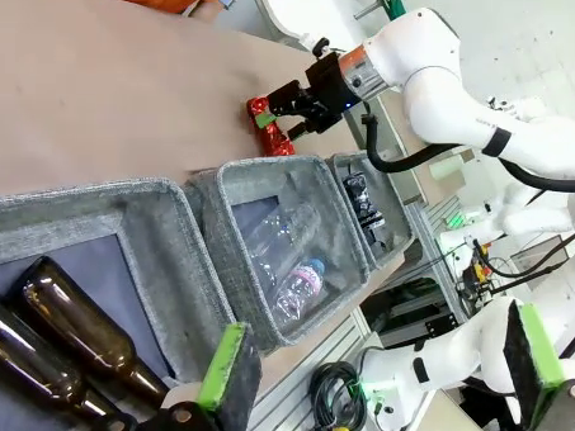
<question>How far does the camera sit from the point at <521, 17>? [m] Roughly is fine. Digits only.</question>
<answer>2.84</answer>
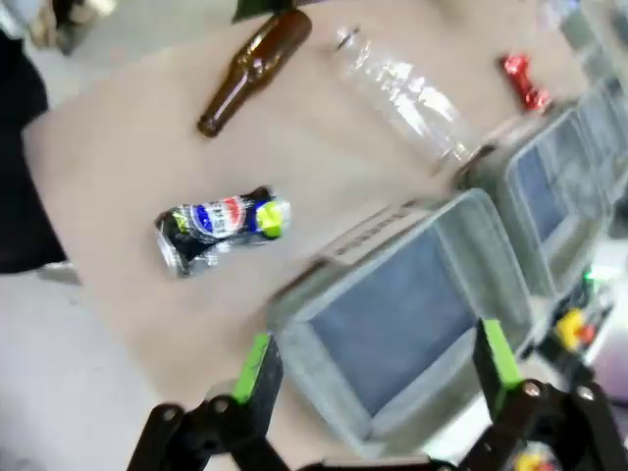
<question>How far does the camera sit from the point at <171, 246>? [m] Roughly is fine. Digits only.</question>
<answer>0.30</answer>
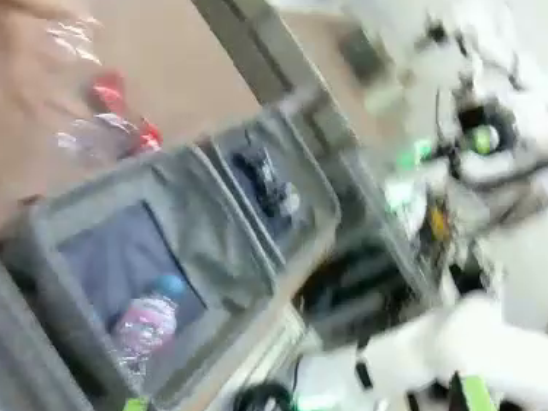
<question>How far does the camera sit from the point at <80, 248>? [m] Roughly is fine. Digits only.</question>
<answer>0.54</answer>
